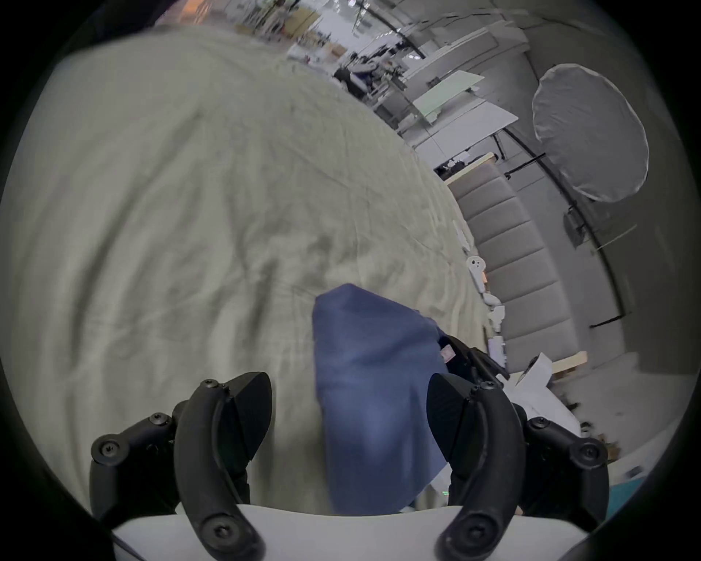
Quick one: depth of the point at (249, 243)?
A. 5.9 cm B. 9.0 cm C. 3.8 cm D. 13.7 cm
D. 13.7 cm
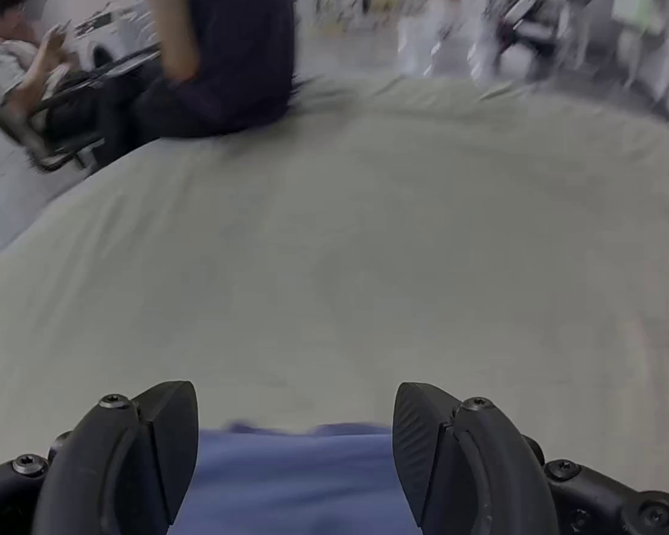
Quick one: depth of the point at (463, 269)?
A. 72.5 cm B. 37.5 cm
B. 37.5 cm
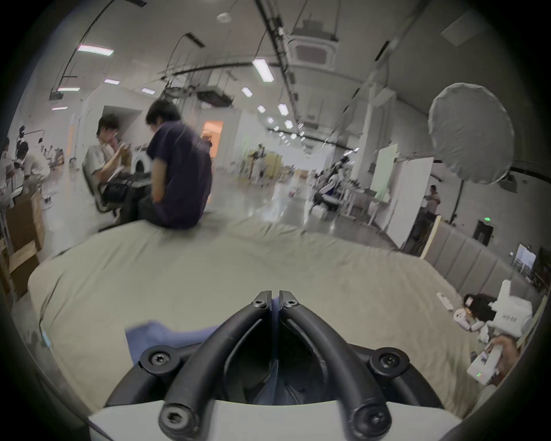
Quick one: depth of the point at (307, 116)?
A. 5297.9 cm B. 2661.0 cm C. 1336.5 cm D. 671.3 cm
D. 671.3 cm
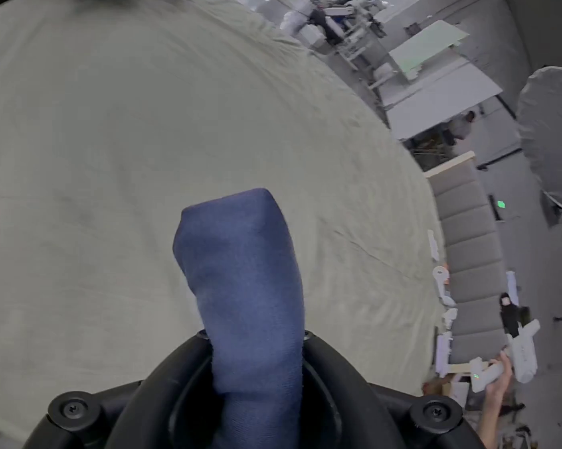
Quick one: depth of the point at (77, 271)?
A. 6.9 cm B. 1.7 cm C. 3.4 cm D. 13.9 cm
D. 13.9 cm
